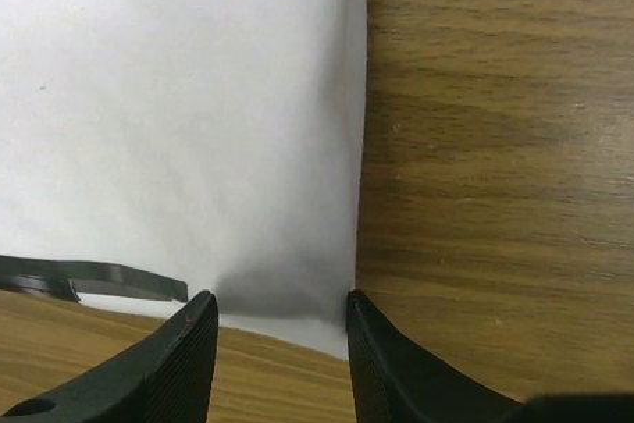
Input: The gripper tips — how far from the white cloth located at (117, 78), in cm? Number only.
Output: 7.2
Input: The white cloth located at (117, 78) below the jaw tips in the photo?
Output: no
